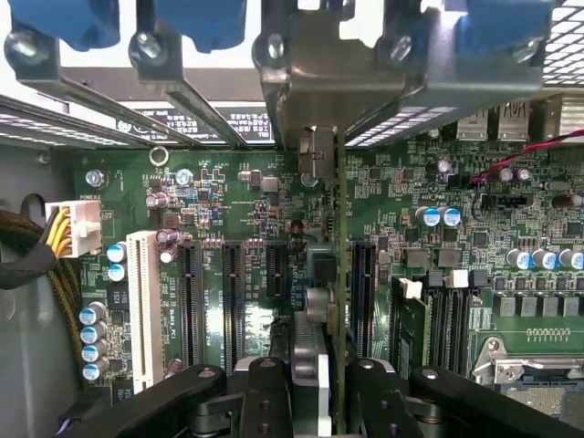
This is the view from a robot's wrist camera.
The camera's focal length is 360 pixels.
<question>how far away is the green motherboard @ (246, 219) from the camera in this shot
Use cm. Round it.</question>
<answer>The depth is 17 centimeters.</answer>
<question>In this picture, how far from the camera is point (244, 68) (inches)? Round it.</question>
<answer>I'd say 7 inches.</answer>
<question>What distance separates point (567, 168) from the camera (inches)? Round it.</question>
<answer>7 inches from the camera.</answer>
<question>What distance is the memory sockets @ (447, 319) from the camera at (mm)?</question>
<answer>About 174 millimeters.</answer>
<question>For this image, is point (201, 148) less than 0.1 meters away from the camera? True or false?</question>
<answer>false</answer>
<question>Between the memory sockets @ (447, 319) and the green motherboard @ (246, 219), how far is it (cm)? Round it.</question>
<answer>Around 11 centimeters.</answer>
